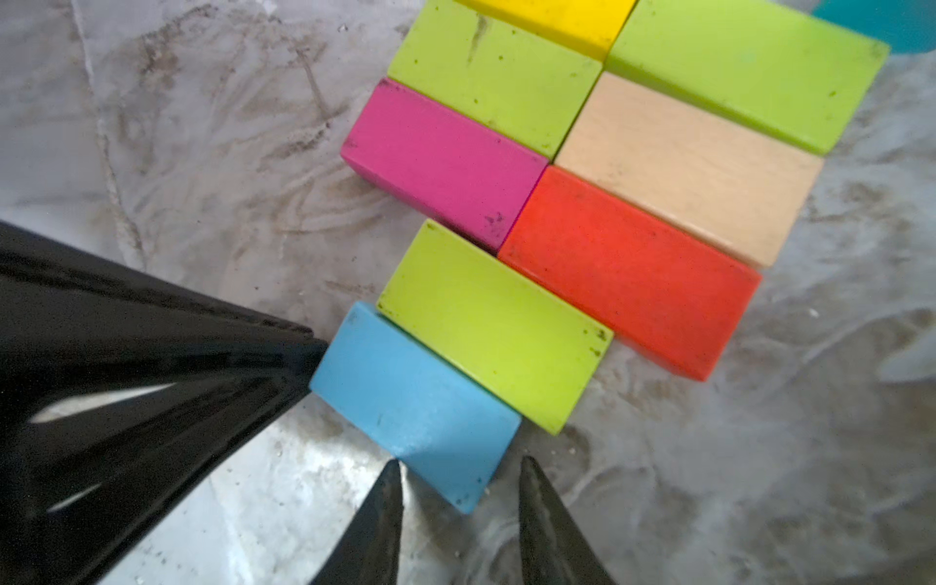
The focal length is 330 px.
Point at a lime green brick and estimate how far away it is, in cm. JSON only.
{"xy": [482, 315], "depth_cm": 9.1}
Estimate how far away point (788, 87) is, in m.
0.083
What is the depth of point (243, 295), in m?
0.121
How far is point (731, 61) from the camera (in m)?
0.087
